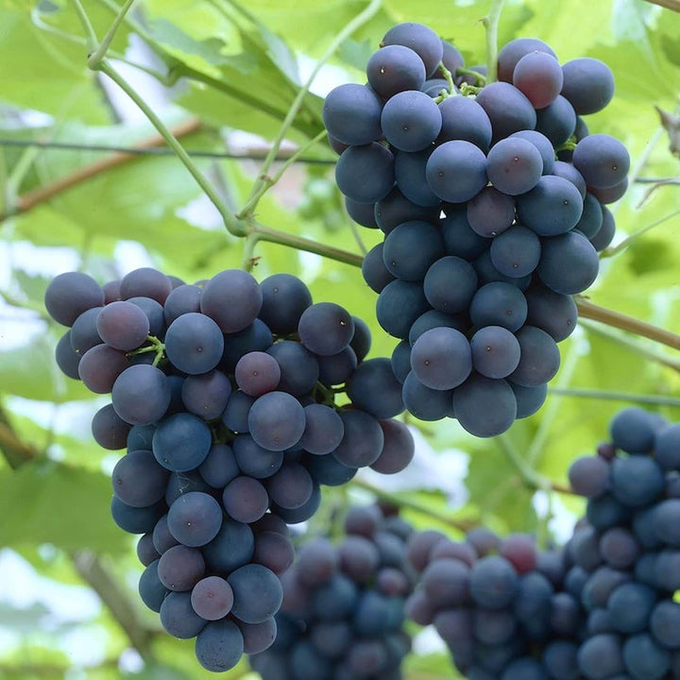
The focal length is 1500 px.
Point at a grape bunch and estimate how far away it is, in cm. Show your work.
Position in the image: (476, 213)
Endpoints: (453, 46), (487, 434)
Size in the image = sqrt((487 - 453)^2 + (434 - 46)^2) = 389 px
True size ≈ 13.3 cm
Depth = focal length * true size / size in the image = 1500 * 13.3 / 389 = 51.3 cm
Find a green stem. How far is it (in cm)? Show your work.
Position in the image: (177, 148)
Endpoints: (105, 59), (243, 235)
Size in the image = sqrt((243 - 105)^2 + (235 - 59)^2) = 224 px
True size ≈ 8.5 cm
Depth = focal length * true size / size in the image = 1500 * 8.5 / 224 = 56.9 cm
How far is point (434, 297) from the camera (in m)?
0.508
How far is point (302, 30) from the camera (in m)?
0.768
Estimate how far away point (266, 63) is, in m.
0.677
